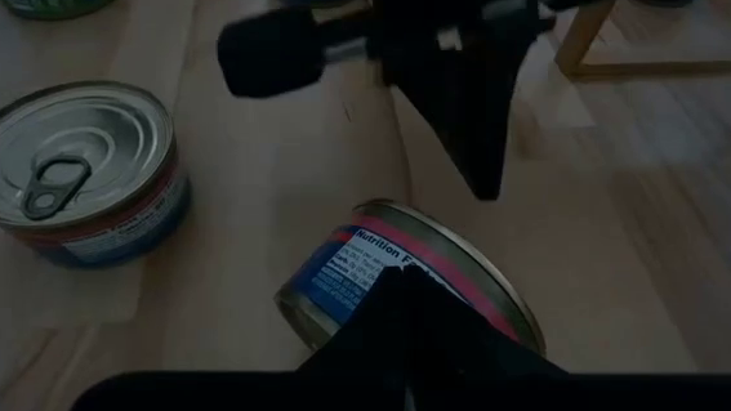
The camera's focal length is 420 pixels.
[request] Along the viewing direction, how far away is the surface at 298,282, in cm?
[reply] 12.4
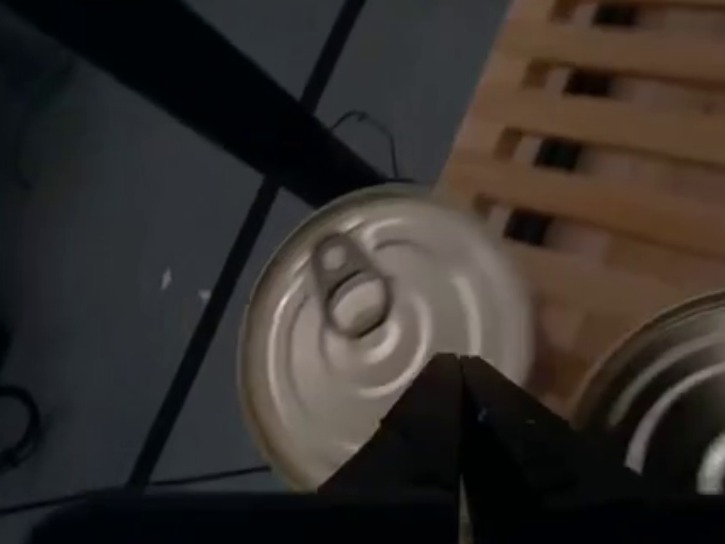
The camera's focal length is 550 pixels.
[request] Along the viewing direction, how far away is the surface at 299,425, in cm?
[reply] 15.1
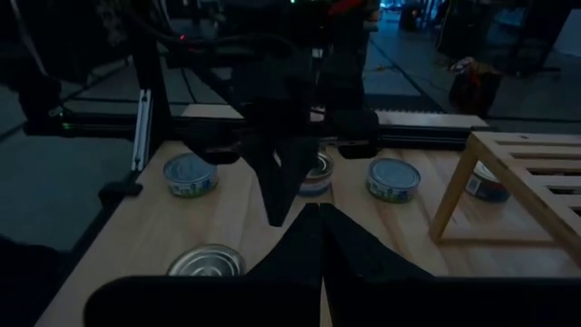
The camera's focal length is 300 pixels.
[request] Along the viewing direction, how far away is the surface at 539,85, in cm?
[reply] 315.2
